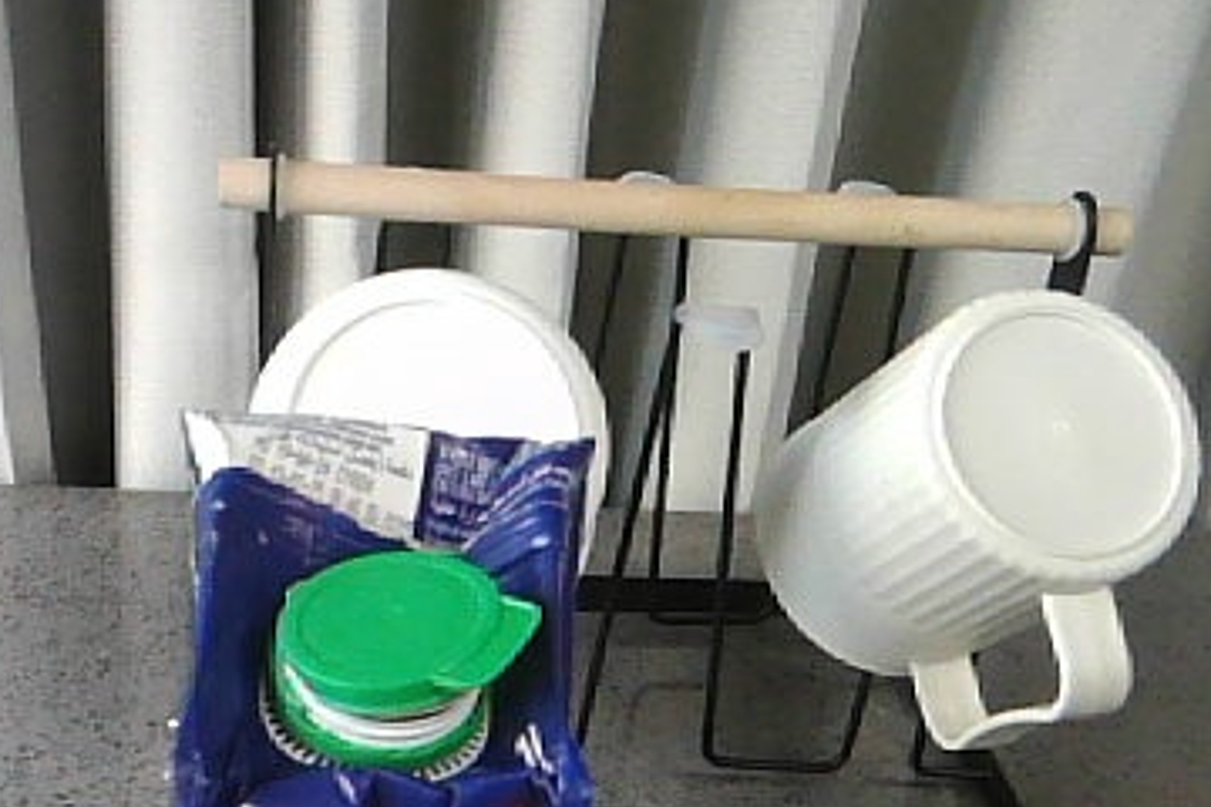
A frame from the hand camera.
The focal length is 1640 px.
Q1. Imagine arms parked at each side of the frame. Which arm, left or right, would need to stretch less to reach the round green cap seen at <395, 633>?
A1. left

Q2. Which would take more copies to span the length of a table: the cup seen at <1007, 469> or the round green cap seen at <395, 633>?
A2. the round green cap

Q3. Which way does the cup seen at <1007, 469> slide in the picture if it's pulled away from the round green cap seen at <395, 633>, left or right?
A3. right

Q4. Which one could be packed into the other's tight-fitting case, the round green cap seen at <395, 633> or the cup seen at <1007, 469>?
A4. the round green cap

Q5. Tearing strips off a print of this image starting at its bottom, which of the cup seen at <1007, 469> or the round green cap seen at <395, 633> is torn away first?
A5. the round green cap

